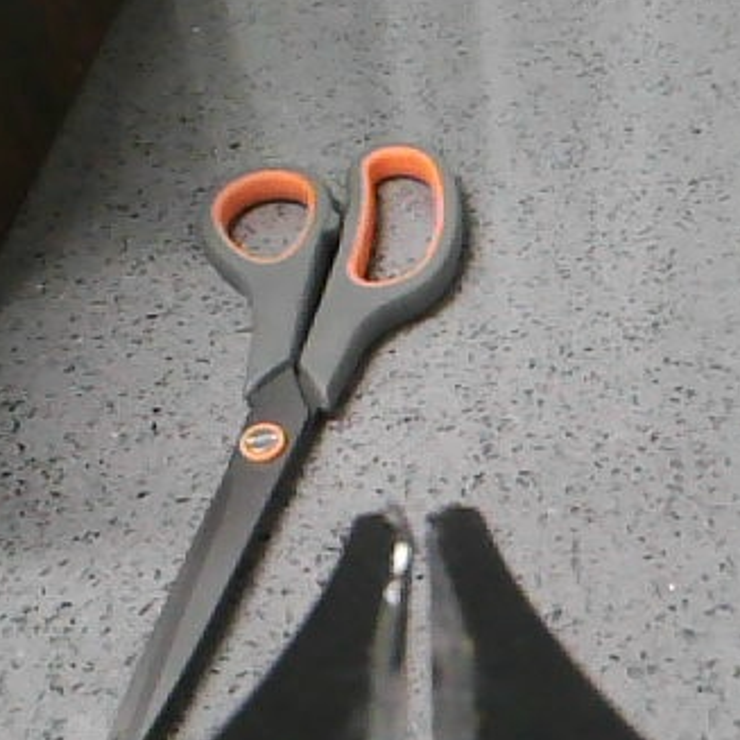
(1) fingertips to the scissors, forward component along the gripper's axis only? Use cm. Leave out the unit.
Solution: 17.0
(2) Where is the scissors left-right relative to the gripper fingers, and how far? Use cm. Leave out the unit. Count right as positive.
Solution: -2.3
